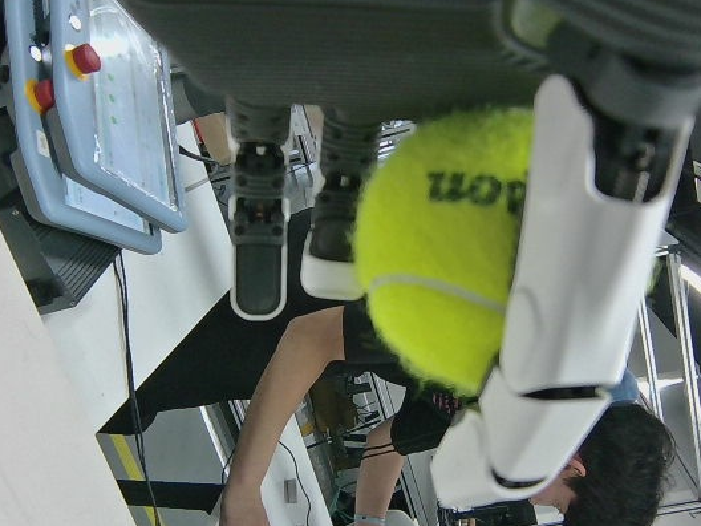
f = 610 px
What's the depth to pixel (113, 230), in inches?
27.1

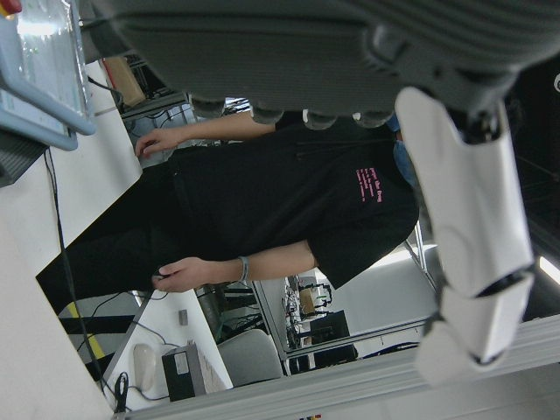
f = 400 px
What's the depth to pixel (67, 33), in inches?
29.1

